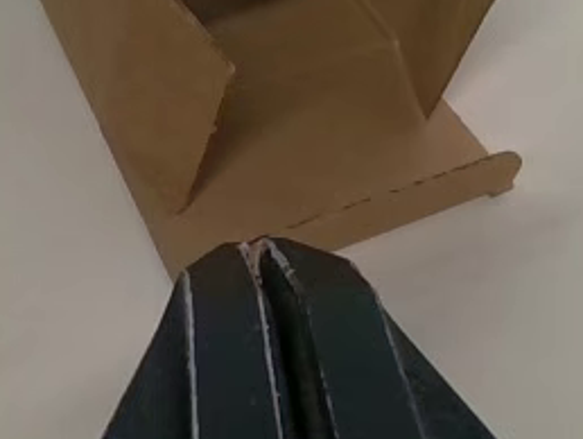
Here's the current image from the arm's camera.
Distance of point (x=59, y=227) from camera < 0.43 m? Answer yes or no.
yes
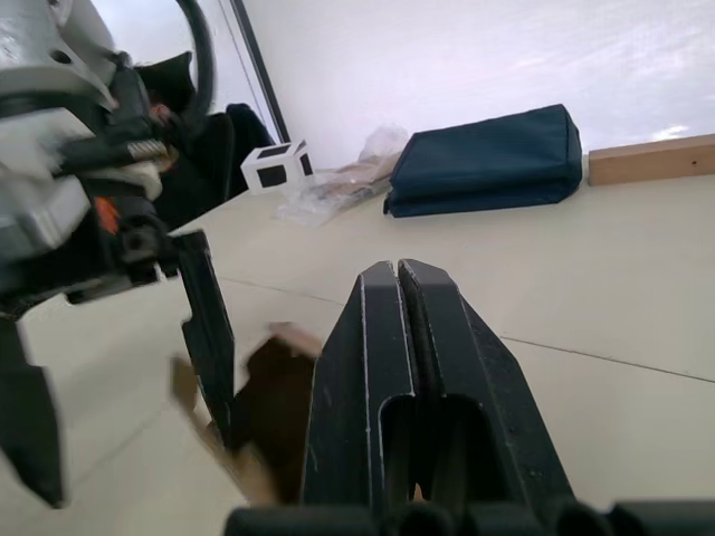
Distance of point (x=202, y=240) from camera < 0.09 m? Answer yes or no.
no
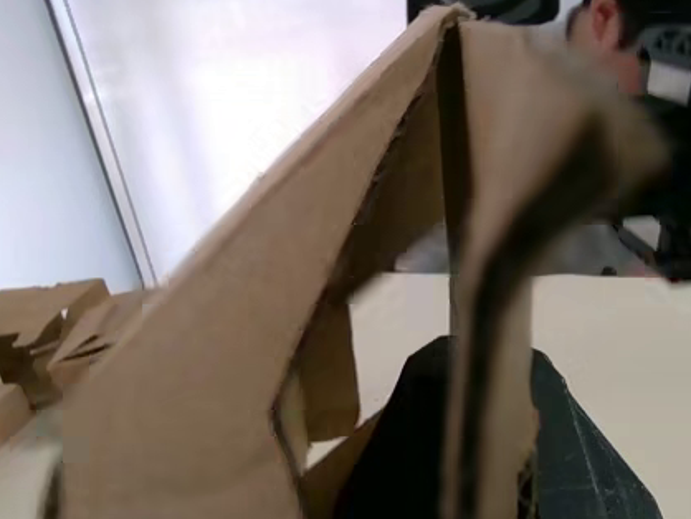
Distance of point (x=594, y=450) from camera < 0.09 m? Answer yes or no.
yes
